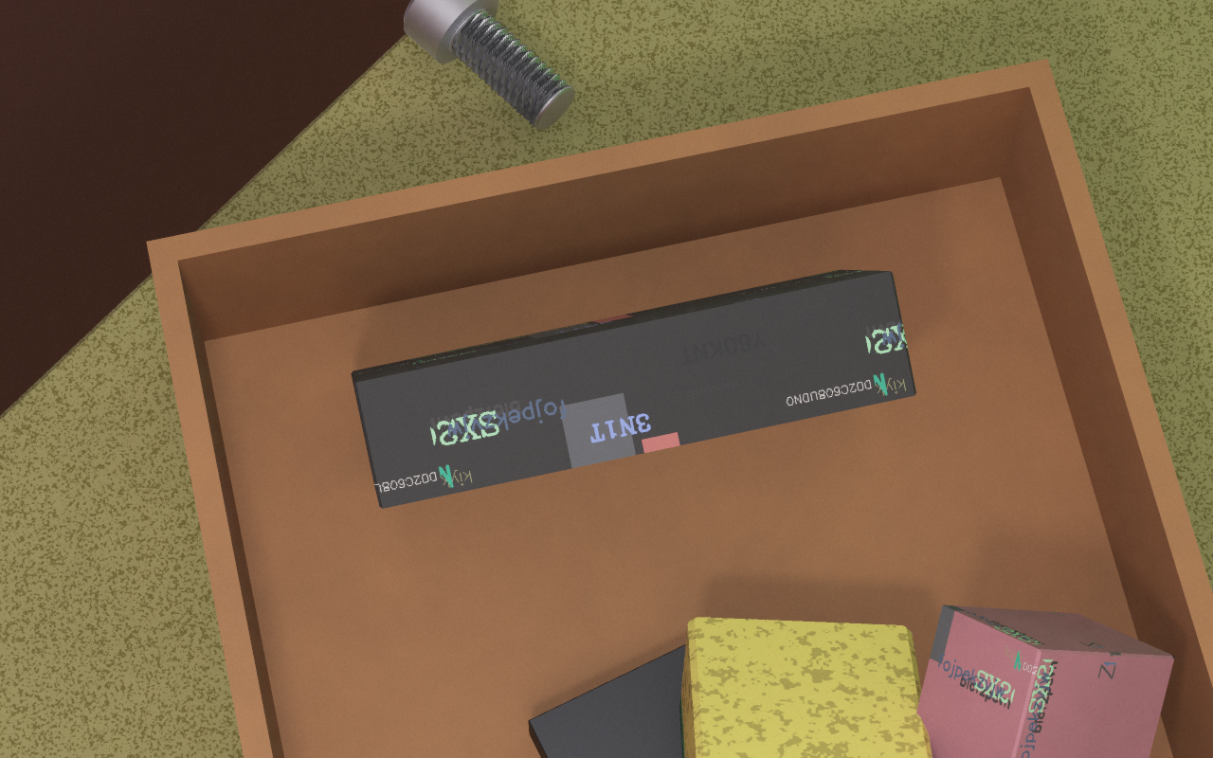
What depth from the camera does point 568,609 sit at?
99.0cm

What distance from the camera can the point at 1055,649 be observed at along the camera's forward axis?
871 mm

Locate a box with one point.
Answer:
[632, 384]

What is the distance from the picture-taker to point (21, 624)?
99.0cm

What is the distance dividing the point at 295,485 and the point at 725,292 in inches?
6.38

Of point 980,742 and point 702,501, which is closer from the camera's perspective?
point 980,742

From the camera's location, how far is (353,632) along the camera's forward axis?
98.7 centimetres

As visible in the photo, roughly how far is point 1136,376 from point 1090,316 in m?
0.029

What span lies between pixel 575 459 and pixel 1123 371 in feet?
0.580

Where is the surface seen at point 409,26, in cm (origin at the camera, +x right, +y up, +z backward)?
(-6.9, 12.4, -104.6)

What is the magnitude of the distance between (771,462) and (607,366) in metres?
0.110

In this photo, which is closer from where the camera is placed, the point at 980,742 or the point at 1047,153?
the point at 980,742

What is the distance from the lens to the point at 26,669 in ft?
3.230

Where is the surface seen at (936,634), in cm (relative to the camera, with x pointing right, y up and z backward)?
(10.0, -7.7, -90.0)

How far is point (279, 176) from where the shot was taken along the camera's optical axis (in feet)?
3.435

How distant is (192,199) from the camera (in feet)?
5.932

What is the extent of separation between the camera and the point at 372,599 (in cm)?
99.1
